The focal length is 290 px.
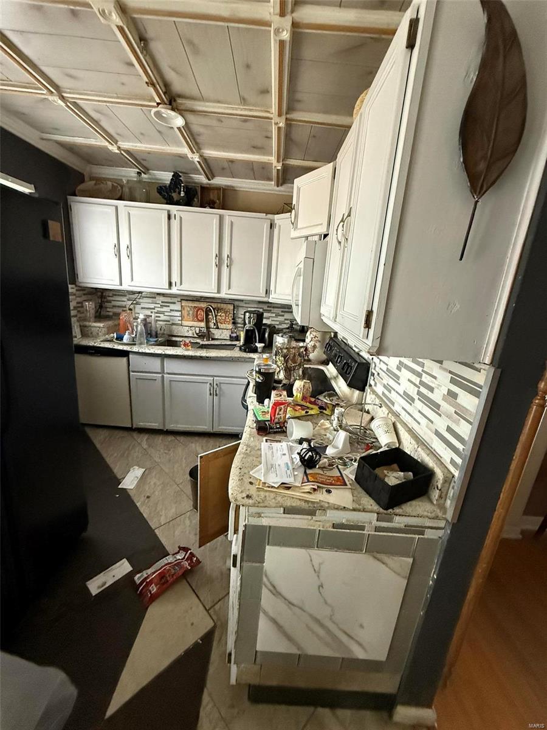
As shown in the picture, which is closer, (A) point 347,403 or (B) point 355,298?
(B) point 355,298

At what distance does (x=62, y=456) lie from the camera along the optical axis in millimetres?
1591

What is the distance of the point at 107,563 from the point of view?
5.59 ft

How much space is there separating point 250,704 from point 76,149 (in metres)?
3.95

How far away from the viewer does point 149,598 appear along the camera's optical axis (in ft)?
4.91

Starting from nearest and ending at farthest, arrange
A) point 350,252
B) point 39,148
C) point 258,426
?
point 350,252 < point 258,426 < point 39,148

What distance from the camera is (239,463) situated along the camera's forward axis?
1.13 m

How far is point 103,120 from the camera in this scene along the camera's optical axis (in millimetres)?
1964

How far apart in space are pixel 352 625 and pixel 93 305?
138 inches

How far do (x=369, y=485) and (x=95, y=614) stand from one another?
1523 mm

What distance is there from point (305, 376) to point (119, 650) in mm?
1680

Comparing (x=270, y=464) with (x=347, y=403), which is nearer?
(x=270, y=464)

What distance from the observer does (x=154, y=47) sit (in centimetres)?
127

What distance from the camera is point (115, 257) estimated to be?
2.93m

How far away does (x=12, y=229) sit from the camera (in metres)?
1.18

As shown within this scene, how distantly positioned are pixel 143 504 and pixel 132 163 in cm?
299

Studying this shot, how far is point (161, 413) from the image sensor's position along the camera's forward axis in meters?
2.99

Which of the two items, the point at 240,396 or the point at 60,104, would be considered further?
the point at 240,396

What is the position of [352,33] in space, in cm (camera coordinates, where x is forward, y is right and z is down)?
(112, 30, -127)

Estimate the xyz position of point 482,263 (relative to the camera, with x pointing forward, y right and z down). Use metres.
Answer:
(0.77, 0.55, -0.27)

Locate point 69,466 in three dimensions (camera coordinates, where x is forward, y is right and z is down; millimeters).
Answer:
(1656, -1157, 574)

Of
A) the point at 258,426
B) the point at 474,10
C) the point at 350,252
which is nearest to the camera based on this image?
the point at 474,10

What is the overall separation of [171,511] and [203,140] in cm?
268
